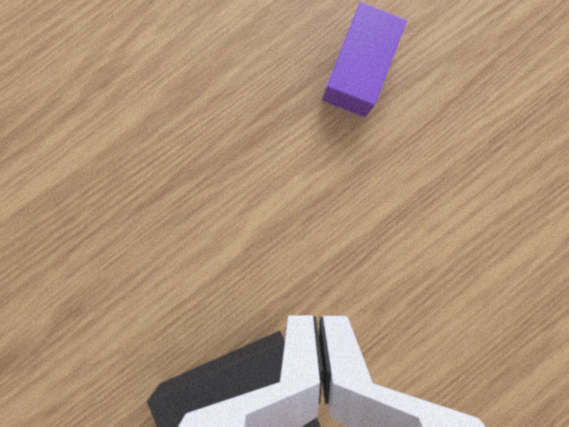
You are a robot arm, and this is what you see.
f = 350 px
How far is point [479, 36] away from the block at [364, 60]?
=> About 8.3 centimetres
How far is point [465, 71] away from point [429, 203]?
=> About 8.3 centimetres
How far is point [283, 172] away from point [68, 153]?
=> About 12.4 centimetres
